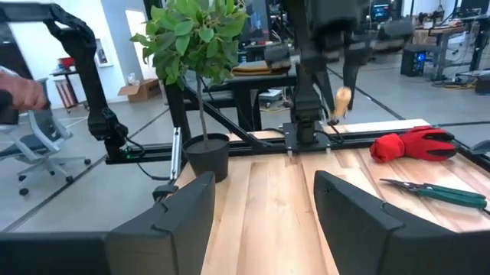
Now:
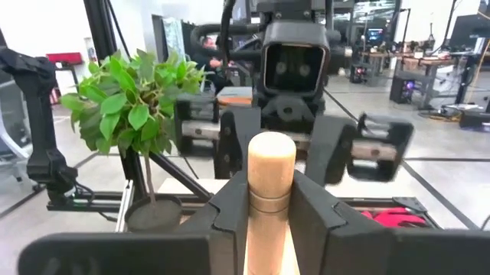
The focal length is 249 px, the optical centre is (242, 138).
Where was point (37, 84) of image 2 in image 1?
[93, 47]
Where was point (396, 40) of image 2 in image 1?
[404, 14]
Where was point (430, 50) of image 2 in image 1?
[440, 19]
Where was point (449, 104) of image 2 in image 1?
[463, 72]
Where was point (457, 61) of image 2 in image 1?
[469, 27]
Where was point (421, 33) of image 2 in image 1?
[429, 4]
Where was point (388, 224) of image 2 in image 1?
[413, 139]
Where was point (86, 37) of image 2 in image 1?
hidden
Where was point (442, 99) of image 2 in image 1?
[456, 68]
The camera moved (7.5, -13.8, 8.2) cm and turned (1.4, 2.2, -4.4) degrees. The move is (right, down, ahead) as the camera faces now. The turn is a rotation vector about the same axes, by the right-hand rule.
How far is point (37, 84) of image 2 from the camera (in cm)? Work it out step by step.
In image 1: (93, 47)
Lens distortion: small
Corrected for the turn = (93, 47) rotated by (-1.4, -2.2, 4.4) degrees = (89, 40)
Shift in x = 89 − 37 = 52 px
Pixels from centre = 89 − 242 = -153 px
Depth = (focal length × move right − pixels from centre × move ahead) ÷ shift = (249 × 7.5 − (-153) × 8.2) ÷ 52 = (1867.5 − (-1254.6)) ÷ 52 = 3122.1 ÷ 52 = 60.0 cm
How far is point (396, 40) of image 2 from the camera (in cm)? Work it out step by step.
In image 1: (404, 14)
Lens distortion: small
Corrected for the turn = (404, 14) rotated by (-1.4, -2.2, 4.4) degrees = (397, 36)
Shift in y = 36 − 40 = -4 px, too small to triangulate
Depth by eye ≈ 526.8 cm
